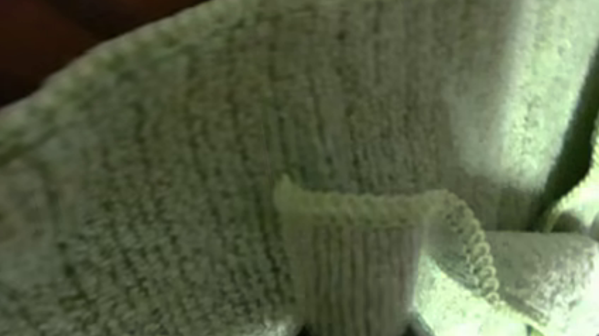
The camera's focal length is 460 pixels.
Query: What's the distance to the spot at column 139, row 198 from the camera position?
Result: Roughly 7.3 cm.
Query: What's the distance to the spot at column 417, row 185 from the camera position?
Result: Roughly 10.5 cm.
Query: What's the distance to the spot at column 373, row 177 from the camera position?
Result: Roughly 9.7 cm.
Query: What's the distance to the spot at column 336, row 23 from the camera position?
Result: Roughly 7.9 cm.
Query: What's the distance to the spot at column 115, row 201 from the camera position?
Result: Roughly 7.1 cm.
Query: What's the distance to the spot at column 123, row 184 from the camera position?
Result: Roughly 7.1 cm.
